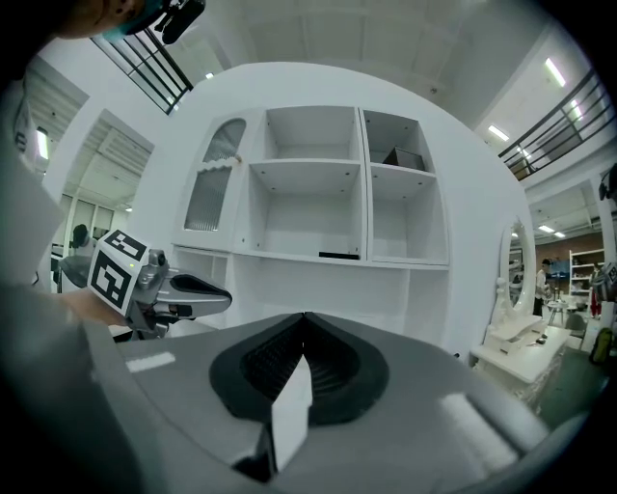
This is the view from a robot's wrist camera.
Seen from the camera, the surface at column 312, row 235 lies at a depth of 659 mm.
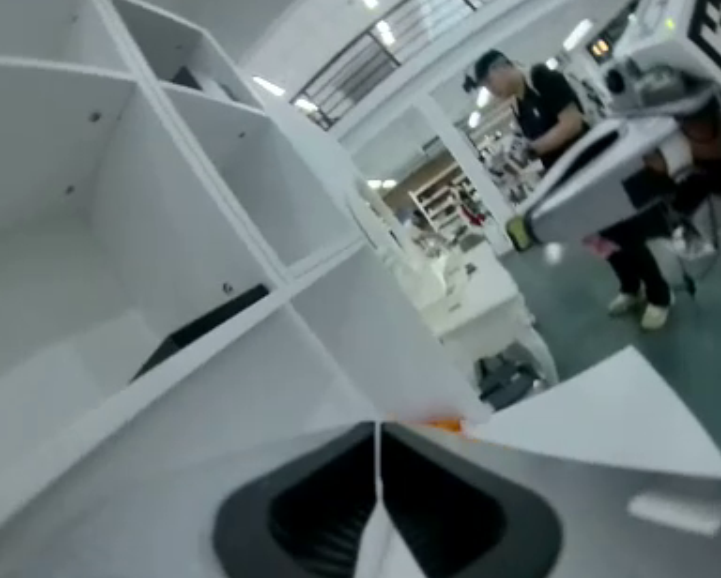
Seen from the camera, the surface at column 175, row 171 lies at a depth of 268 mm.
